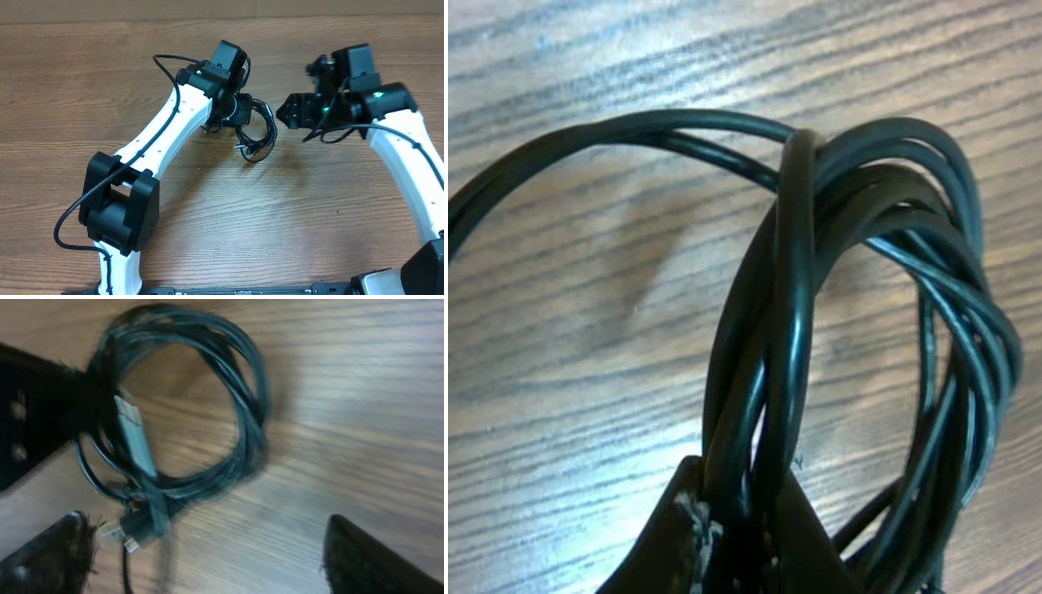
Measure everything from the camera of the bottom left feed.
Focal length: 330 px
**Relative to the hand, does the coil at <188, 411> fall on the left or right?**
Left.

**Forward gap along the gripper's pointing direction between gripper tips and the coil at <188, 411>? (in cm) A rough figure will do.**
Roughly 20 centimetres.

